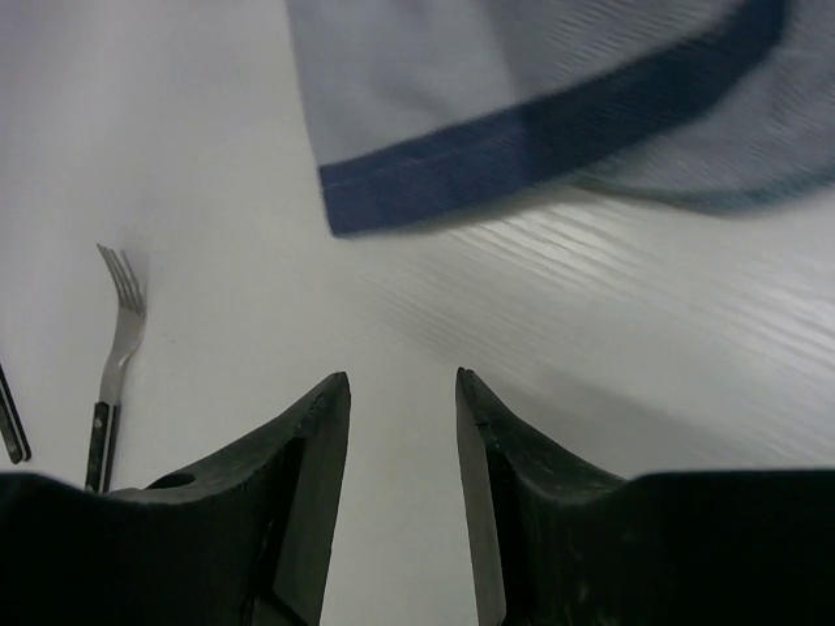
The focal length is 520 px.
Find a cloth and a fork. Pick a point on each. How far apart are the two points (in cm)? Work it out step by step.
Cloth: pixel (448, 104), depth ≈ 21.2 cm
Fork: pixel (132, 305), depth ≈ 31.5 cm
Gap in the image plane ≈ 20.5 cm
Depth gap = 31.5 − 21.2 = 10.3 cm
Distance = √(gap in the image plane² + depth gap²) = √(20.5² + 10.3²) = 22.9 cm
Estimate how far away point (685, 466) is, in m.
0.18
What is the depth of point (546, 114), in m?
0.19
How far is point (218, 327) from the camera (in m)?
0.28
